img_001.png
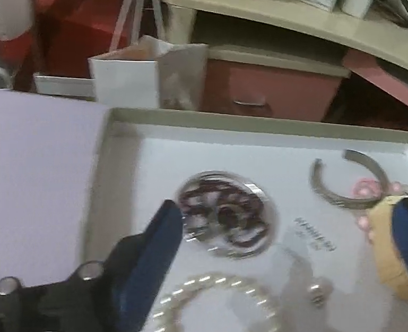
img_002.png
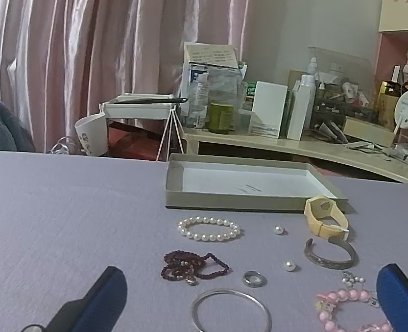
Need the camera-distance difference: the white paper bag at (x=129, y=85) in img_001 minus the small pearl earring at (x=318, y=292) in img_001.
0.302 m.
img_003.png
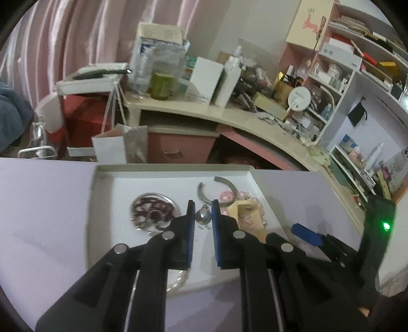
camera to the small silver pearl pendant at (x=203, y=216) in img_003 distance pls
0.117 m.
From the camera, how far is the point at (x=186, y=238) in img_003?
0.077 m.
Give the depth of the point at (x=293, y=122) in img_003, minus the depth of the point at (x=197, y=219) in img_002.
0.420 m.
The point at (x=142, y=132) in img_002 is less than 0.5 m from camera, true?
Nope.
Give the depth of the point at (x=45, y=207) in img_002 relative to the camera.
0.404 m.
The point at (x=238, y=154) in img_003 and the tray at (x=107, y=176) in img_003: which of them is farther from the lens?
The point at (x=238, y=154) in img_003.
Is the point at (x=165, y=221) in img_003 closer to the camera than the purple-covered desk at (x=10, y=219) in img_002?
Yep.
